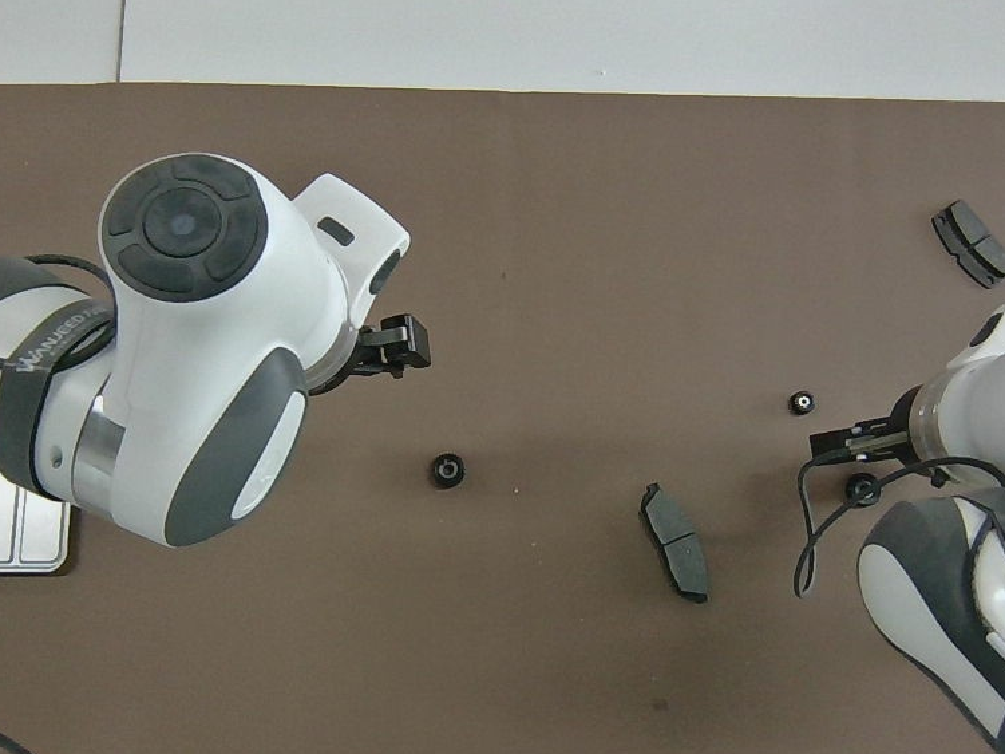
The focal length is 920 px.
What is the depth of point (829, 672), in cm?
85.4
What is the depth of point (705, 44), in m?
0.94
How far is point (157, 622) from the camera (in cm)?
85.3
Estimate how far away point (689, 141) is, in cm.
92.6
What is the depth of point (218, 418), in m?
0.42
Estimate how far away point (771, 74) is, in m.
0.94
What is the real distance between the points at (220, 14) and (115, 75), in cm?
12.3
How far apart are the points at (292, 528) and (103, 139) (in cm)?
43.9
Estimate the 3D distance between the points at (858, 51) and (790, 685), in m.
0.64
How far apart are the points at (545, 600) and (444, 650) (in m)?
0.10
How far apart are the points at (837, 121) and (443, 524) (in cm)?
56.7
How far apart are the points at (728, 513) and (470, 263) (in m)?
0.35
